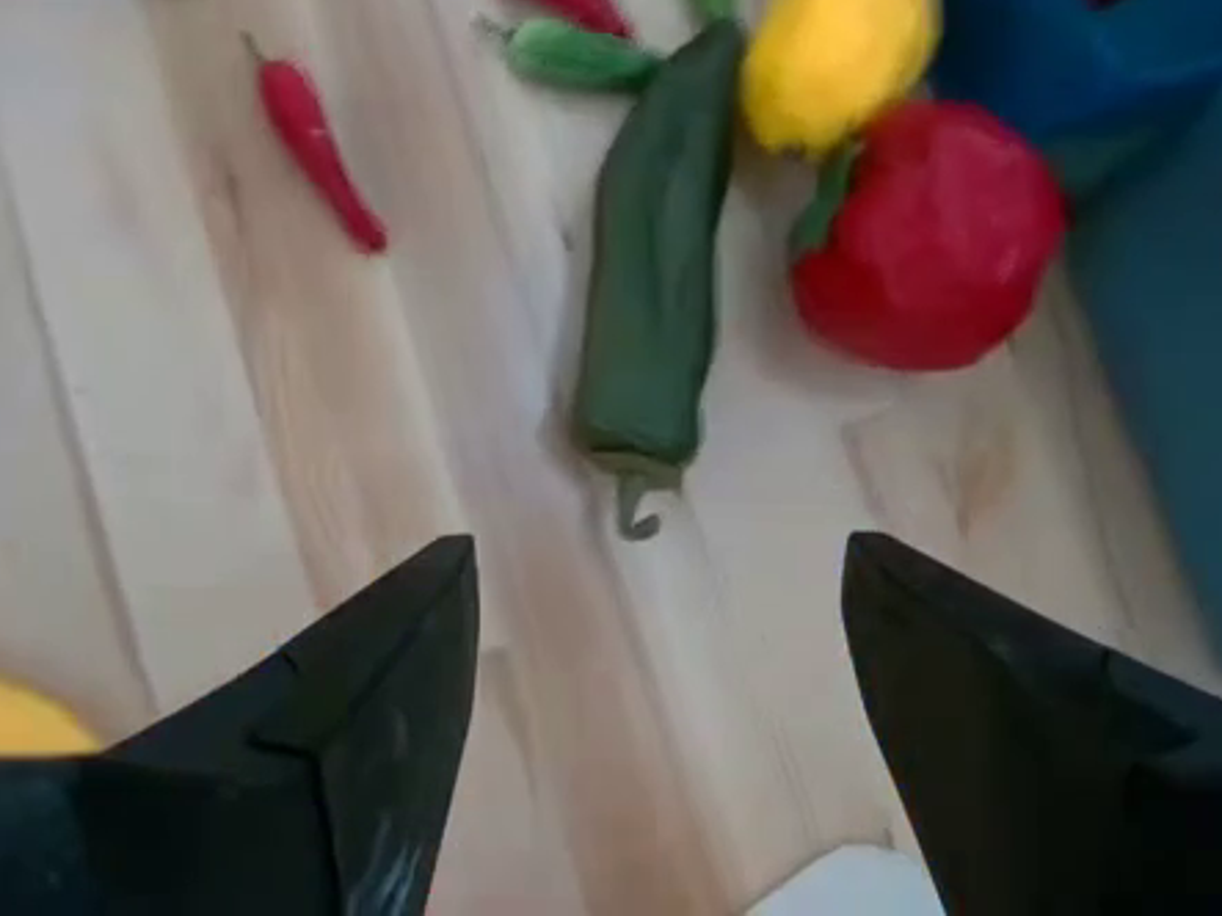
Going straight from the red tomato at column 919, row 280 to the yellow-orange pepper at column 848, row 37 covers 6.9 cm.
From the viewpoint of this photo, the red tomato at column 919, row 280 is 21.3 cm away.
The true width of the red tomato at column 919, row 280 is 5.1 cm.
